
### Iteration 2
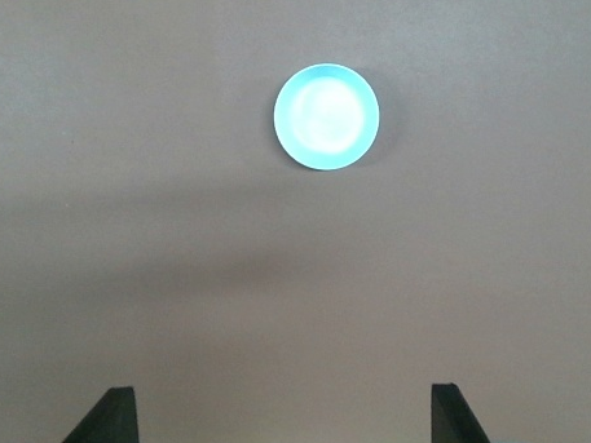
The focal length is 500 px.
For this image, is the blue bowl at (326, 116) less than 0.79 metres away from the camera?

Yes

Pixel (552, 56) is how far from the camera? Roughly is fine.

Approximately 0.57 metres


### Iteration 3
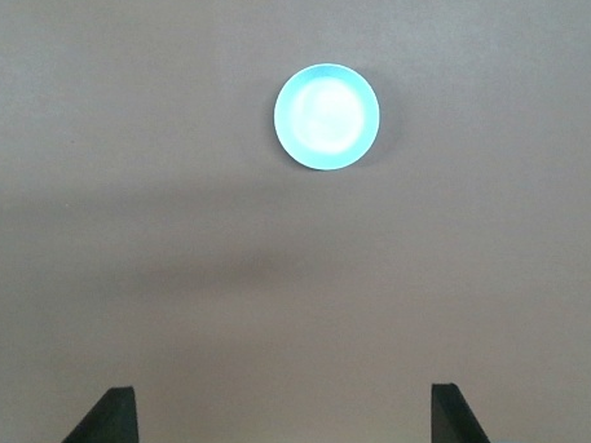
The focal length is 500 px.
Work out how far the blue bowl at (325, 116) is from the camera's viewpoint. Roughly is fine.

Approximately 0.60 metres


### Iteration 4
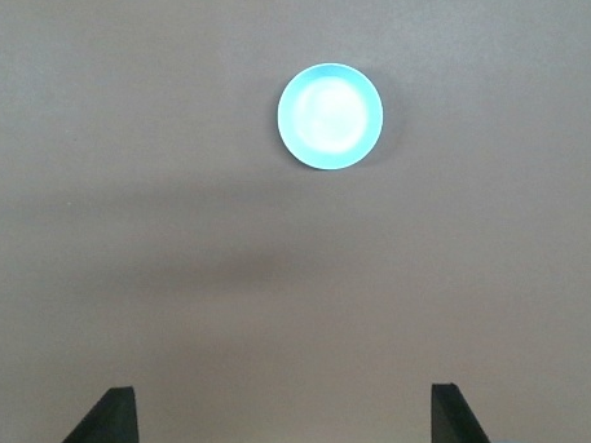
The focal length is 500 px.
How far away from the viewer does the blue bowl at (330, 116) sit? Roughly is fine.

Approximately 0.60 metres

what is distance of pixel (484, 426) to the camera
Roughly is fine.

Approximately 0.69 metres

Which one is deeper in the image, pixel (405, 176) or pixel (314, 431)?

Pixel (314, 431)

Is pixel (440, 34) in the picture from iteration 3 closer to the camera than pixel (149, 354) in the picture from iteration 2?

Yes

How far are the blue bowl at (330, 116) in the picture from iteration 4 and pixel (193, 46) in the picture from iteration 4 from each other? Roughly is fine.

Approximately 0.19 metres

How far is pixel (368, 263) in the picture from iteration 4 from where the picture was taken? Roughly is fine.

Approximately 0.65 metres

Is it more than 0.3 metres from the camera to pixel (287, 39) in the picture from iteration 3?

Yes

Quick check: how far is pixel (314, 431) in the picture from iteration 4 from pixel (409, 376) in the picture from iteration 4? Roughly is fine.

Approximately 0.16 metres

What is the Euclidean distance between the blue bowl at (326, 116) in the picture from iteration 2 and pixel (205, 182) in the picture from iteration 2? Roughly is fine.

Approximately 0.18 metres

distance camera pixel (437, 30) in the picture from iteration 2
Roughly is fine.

Approximately 0.58 metres

